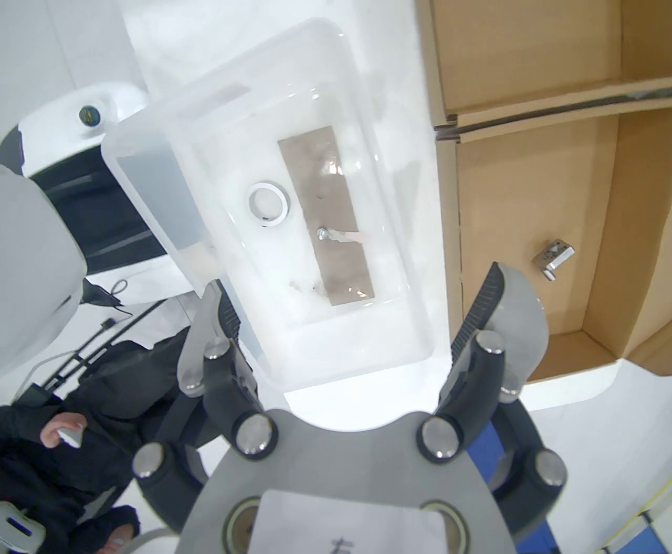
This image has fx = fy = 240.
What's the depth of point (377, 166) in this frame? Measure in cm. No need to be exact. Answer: Its depth is about 27 cm.
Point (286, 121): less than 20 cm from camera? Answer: No.
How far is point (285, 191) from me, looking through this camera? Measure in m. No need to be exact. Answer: It's about 0.28 m away.
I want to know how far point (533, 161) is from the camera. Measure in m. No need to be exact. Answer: Looks like 0.26 m.
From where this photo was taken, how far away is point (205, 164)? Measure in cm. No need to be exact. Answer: Somewhere near 26 cm.
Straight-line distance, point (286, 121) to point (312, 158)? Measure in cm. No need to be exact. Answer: Straight line: 4 cm.
